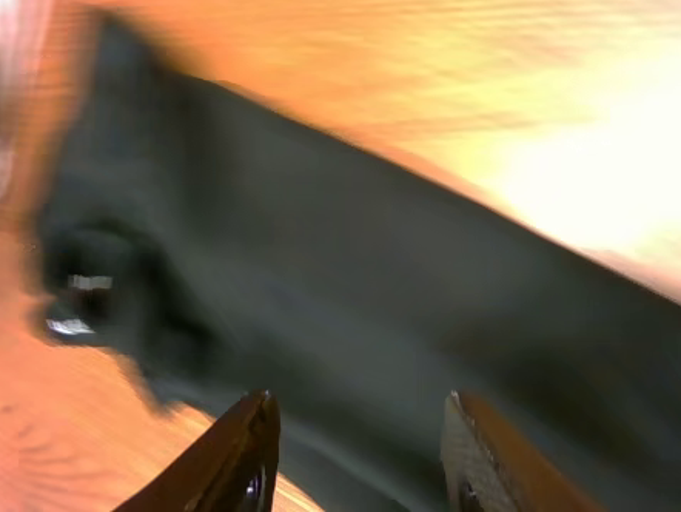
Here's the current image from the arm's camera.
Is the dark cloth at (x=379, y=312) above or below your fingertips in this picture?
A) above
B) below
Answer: A) above
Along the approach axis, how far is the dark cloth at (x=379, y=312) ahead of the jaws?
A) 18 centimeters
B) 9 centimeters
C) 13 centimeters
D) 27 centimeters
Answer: C) 13 centimeters
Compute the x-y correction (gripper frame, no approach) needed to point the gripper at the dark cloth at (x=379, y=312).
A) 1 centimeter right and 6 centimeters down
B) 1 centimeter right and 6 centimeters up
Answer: A) 1 centimeter right and 6 centimeters down
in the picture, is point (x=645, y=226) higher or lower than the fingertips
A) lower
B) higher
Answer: B) higher
